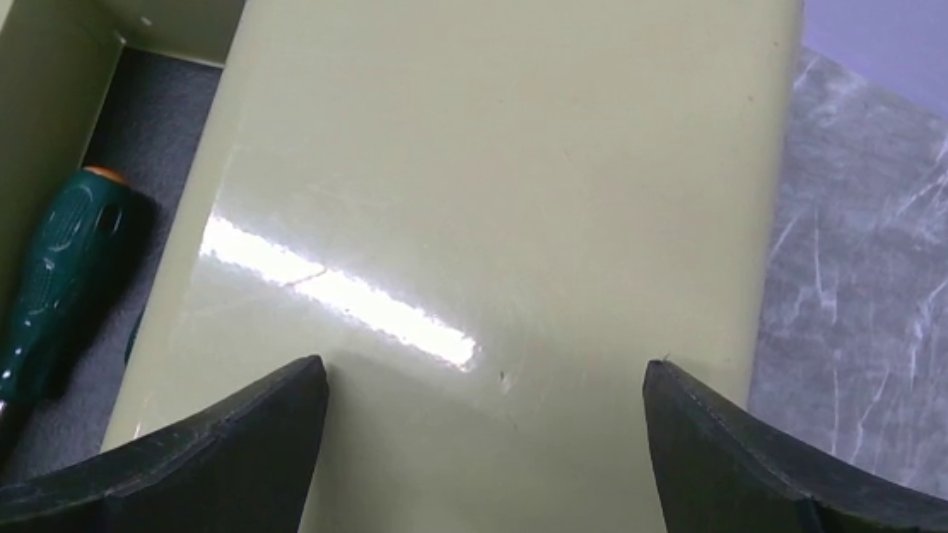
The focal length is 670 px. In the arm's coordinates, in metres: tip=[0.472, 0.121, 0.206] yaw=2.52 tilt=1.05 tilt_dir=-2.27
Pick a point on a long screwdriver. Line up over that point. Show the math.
Long screwdriver: at (87, 238)
Where the gripper would land: (481, 377)
Gap right in the picture ~ -0.134 m
Gap up in the picture ~ 0.053 m
Picture right, in the arm's axes = (cos(yaw), sin(yaw)) = (cos(2.52), sin(2.52)) = (-0.813, 0.582)
Picture up, in the arm's axes = (-sin(yaw), cos(yaw)) = (-0.582, -0.813)
Move = gap right * picture right + gap up * picture up = -0.134 * (-0.813, 0.582) + 0.053 * (-0.582, -0.813) = (0.078, -0.121) m
Goal = tip + move = (0.472, 0.121) + (0.078, -0.121) = (0.550, 0.000) m
Distance to move = sqrt(0.078**2 + (-0.121)**2) = 0.144 m
Lined up before the move (within 0.02 m)? 0.144 >= 0.02, so no
